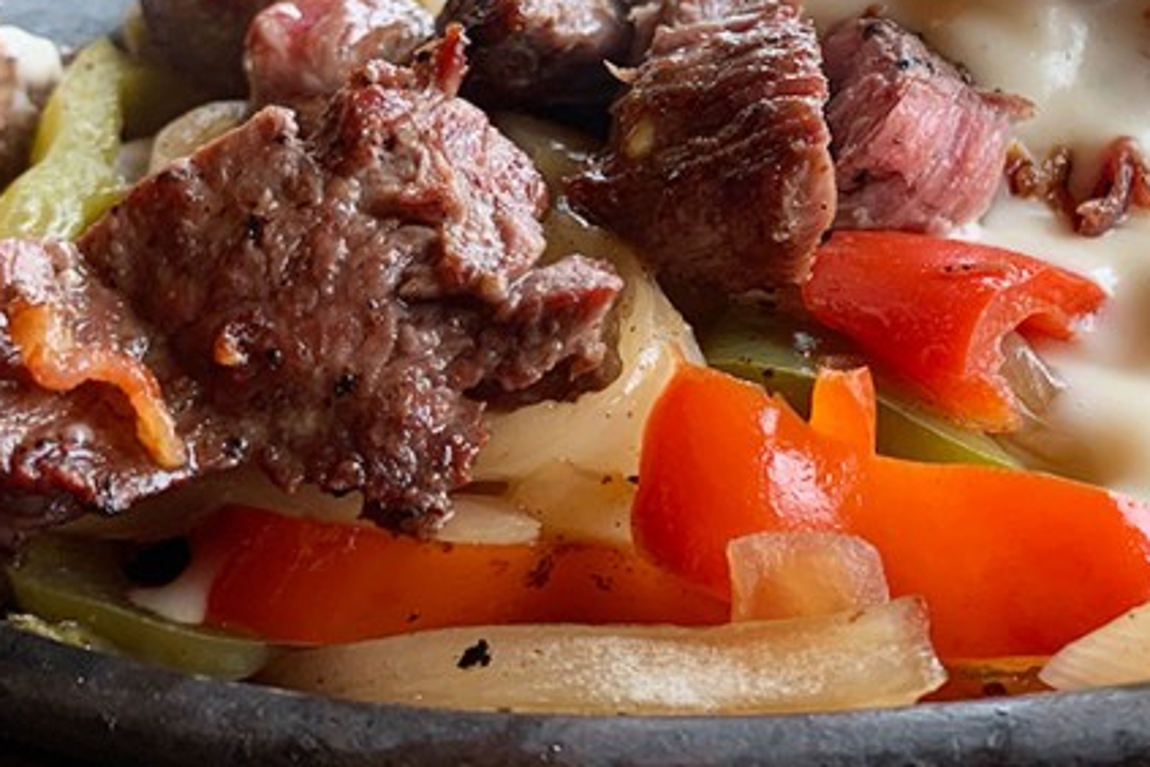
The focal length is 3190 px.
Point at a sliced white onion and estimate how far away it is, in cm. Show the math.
Position in the image: (637, 667)
Endpoints: (265, 673), (939, 662)
Size in the image = sqrt((939 - 265)**2 + (673 - 662)**2) = 674 px
Actual size ~ 5.5 cm
Depth = focal length * actual size / size in the image = 3190 * 5.5 / 674 = 26.0 cm
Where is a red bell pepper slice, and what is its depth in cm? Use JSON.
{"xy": [901, 507], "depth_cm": 27.1}
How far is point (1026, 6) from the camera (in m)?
0.301
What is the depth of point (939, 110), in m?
0.289
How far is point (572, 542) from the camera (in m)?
0.272
